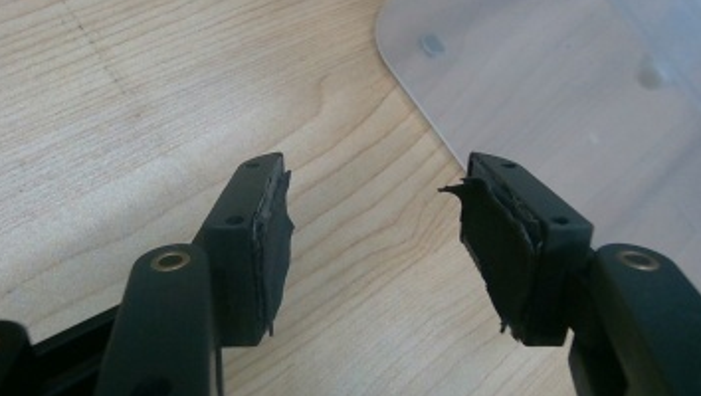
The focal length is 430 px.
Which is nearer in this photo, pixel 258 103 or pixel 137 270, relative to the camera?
pixel 137 270

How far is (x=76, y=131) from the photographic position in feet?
0.48

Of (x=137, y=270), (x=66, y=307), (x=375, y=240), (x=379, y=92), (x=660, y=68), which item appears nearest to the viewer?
(x=137, y=270)

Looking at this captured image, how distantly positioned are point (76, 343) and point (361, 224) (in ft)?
0.36

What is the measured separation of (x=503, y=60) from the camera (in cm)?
14.8

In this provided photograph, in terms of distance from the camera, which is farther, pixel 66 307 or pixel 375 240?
pixel 375 240

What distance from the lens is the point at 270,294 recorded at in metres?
0.09

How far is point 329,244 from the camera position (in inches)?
6.32

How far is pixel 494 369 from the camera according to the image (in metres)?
0.16

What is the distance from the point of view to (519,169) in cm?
9.8

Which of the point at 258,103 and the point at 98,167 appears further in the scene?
the point at 258,103

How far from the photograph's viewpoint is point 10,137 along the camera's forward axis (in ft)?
0.46

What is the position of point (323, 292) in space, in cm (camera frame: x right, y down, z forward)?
(-1.0, 3.4, 15.5)

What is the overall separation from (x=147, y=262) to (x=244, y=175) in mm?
32

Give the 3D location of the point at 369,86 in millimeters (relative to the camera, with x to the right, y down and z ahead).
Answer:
(8, -48, 185)

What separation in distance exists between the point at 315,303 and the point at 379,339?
1.04 inches

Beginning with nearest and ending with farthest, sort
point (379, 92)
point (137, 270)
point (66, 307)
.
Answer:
1. point (137, 270)
2. point (66, 307)
3. point (379, 92)

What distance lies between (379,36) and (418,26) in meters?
0.03

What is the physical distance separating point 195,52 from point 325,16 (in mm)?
60

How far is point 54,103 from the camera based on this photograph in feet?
0.48

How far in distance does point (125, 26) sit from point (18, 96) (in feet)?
0.15

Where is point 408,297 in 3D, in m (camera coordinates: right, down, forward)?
(0.022, 0.038, 0.163)

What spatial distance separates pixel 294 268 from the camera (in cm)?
15.4
